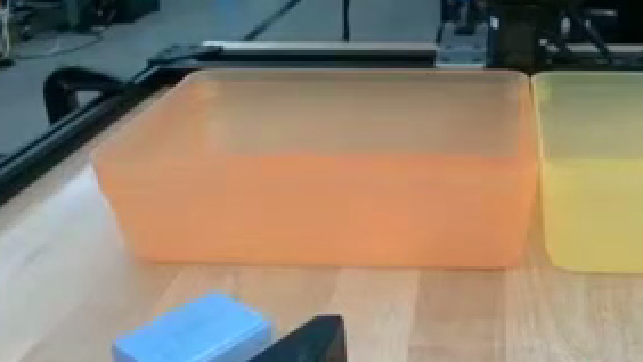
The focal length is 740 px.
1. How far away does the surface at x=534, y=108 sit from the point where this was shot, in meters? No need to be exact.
The camera is 0.47 m from the surface at x=534, y=108.
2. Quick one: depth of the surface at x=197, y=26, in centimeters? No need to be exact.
Looks like 469 cm.
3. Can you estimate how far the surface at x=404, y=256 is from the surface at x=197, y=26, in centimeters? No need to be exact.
Around 445 cm, point to point.
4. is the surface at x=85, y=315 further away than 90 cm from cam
no
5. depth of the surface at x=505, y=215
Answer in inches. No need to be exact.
The surface at x=505, y=215 sits about 16 in away.
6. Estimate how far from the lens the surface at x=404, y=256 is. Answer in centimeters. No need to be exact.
Roughly 42 cm.
